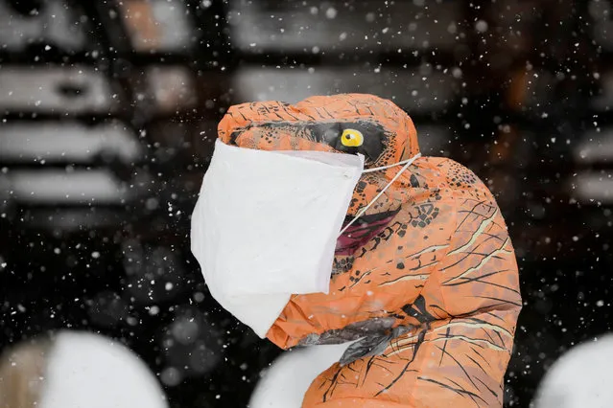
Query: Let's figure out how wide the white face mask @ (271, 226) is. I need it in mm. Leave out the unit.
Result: 384
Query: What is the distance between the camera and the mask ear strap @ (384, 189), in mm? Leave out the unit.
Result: 1936
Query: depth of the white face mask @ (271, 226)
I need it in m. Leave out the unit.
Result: 1.870
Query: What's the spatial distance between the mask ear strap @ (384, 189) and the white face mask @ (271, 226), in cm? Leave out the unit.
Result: 26.0
